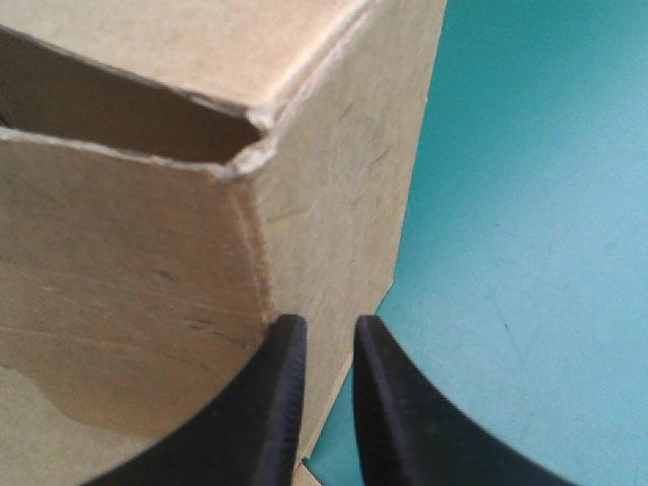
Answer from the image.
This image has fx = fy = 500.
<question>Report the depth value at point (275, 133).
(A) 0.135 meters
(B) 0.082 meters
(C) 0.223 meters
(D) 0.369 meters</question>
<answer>B</answer>
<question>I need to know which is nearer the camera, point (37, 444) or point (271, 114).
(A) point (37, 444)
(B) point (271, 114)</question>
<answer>B</answer>
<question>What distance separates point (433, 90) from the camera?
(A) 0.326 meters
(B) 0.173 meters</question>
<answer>A</answer>
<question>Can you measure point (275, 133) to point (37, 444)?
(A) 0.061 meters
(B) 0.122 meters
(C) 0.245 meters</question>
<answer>C</answer>
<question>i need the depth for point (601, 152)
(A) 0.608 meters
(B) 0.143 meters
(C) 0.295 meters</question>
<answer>C</answer>
